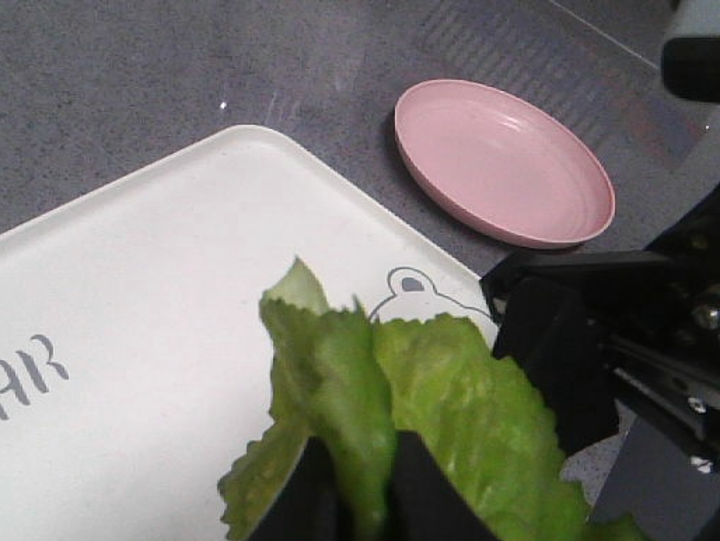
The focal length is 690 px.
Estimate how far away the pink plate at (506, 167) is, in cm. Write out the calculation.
Physical span ≈ 19.3 cm
Endpoints: (395, 112), (610, 220)
Apparent span = √((610 - 395)² + (220 - 112)²) = 241 px
Depth = focal length × physical span / apparent span = 690 × 19.3 / 241 = 55.3 cm
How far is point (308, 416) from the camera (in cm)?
11.0
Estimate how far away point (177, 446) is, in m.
0.337
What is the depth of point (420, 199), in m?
0.530
